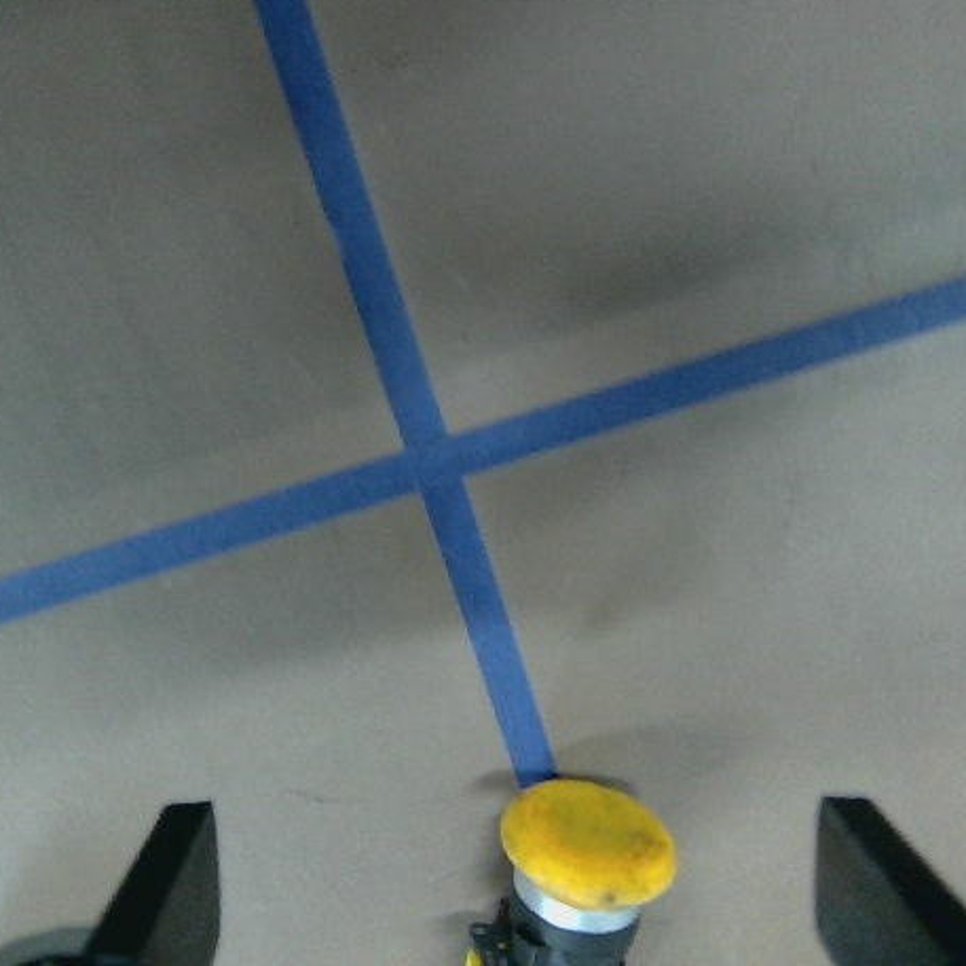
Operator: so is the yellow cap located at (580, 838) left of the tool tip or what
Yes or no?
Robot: No
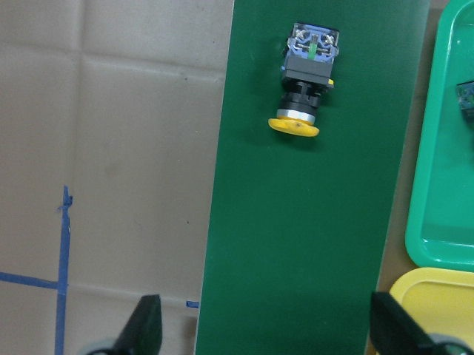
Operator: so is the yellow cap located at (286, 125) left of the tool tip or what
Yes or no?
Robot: No
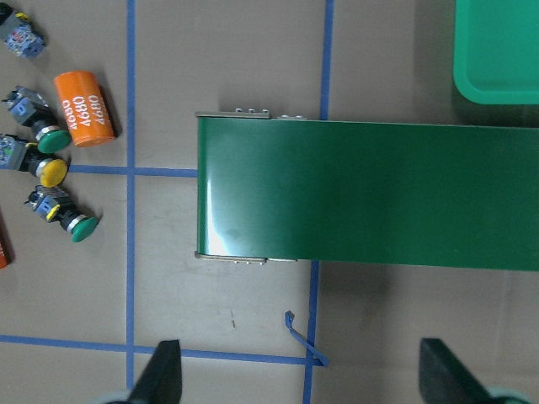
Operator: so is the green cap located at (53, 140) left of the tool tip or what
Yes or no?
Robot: Yes
